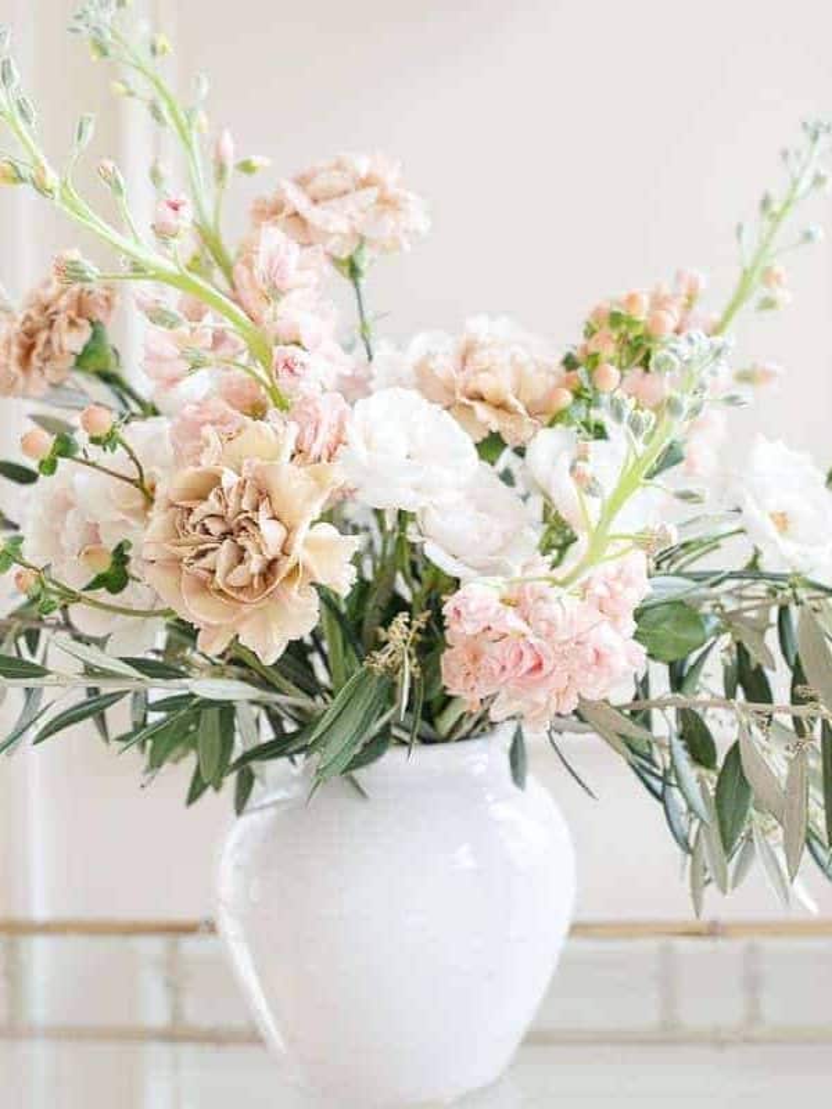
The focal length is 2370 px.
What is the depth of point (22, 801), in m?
1.294
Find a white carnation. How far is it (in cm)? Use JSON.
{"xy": [405, 452], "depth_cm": 87.9}
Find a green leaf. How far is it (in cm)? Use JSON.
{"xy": [796, 811], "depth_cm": 87.9}
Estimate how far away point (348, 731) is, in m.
0.893
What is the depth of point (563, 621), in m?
0.839
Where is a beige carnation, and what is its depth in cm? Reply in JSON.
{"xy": [248, 544], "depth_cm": 82.8}
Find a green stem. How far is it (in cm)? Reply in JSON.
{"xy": [362, 312], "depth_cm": 98.6}
